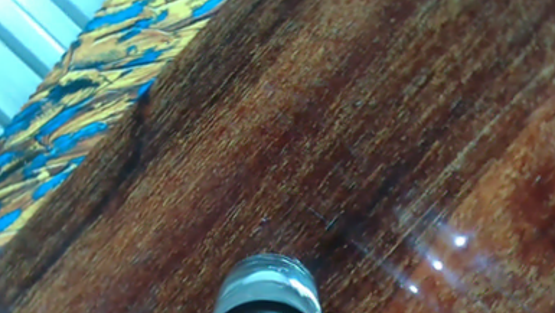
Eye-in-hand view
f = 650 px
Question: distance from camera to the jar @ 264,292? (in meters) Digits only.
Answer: 0.32

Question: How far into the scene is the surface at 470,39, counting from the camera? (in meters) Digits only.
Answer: 0.40

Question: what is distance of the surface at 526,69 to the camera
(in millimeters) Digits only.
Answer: 404

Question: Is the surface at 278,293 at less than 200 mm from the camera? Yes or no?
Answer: No

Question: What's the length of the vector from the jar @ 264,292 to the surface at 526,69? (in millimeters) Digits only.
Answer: 219

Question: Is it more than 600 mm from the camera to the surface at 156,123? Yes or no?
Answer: No

